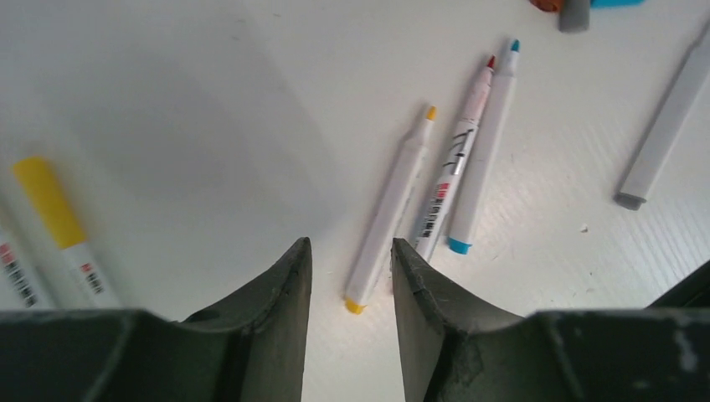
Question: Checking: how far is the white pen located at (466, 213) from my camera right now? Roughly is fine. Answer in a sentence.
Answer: From the lens, the white pen located at (466, 213) is about 19 centimeters away.

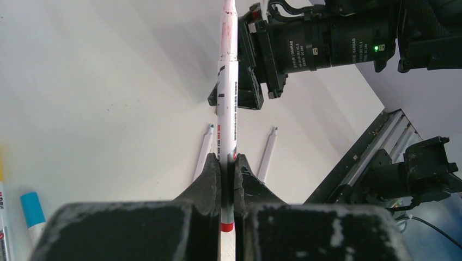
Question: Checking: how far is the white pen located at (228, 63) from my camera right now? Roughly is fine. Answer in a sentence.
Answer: From the lens, the white pen located at (228, 63) is about 11 centimeters away.

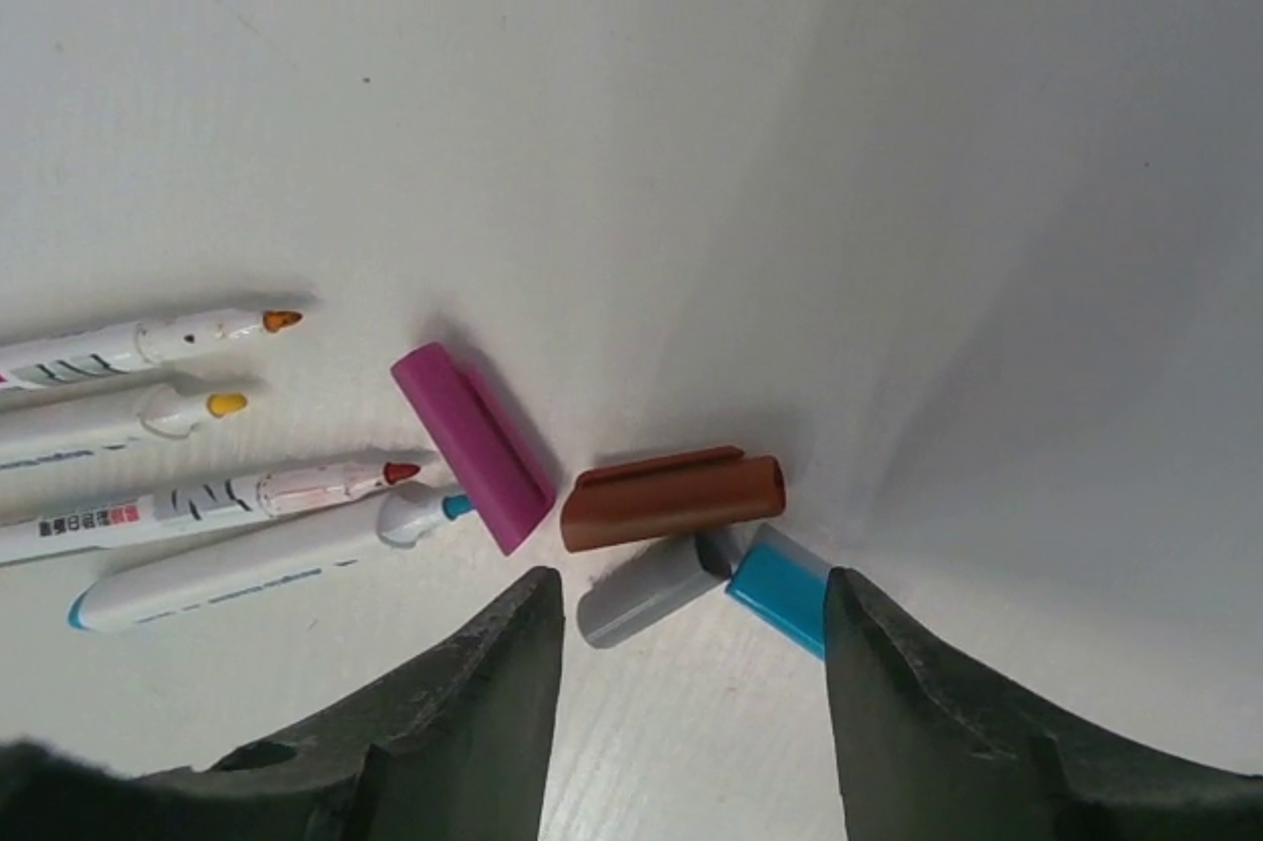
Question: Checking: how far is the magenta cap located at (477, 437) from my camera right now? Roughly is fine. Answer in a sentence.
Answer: From the lens, the magenta cap located at (477, 437) is about 17 centimeters away.

